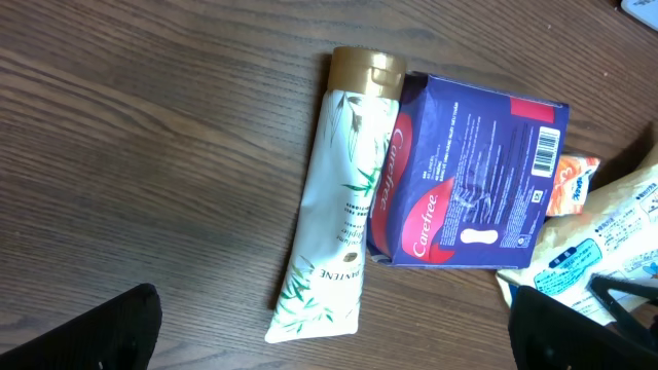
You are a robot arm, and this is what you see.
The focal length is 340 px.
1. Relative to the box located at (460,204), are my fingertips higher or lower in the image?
lower
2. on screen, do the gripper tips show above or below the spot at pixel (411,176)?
below
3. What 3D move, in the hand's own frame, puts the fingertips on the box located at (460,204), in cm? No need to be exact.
right by 8 centimetres / down by 3 centimetres / forward by 12 centimetres
